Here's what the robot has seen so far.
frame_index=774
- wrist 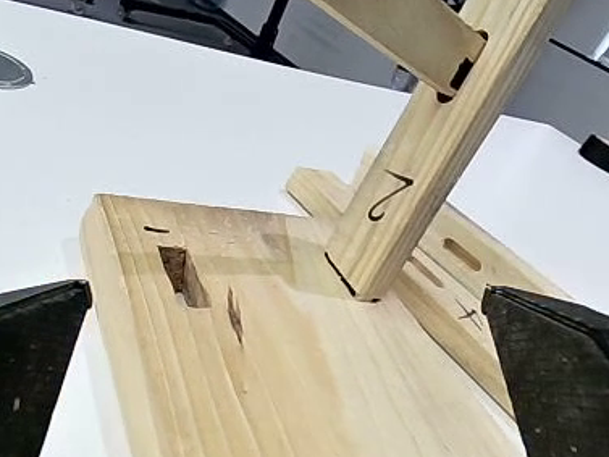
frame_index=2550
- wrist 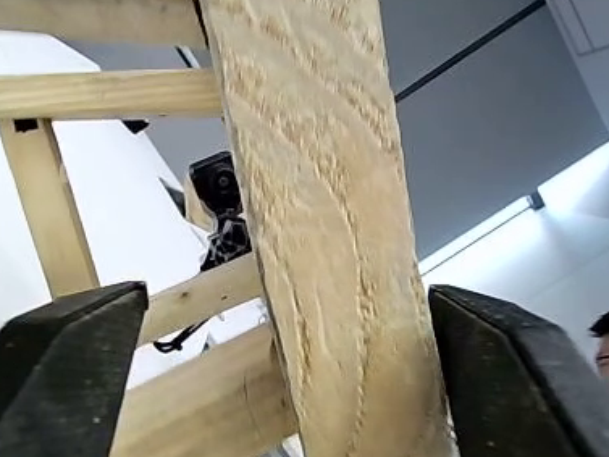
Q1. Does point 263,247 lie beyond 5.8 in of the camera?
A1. no

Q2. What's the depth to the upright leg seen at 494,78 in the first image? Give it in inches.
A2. 8 in

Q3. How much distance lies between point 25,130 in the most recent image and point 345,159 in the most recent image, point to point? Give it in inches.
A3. 6 in

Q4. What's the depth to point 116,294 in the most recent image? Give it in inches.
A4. 3 in

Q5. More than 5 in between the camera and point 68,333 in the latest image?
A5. no

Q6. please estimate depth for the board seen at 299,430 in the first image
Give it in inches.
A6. 6 in

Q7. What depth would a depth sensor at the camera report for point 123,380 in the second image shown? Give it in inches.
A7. 3 in

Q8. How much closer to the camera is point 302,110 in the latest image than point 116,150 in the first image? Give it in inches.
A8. 8 in

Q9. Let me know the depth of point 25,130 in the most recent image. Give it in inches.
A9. 7 in

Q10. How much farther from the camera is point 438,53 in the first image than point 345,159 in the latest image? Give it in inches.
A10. 4 in

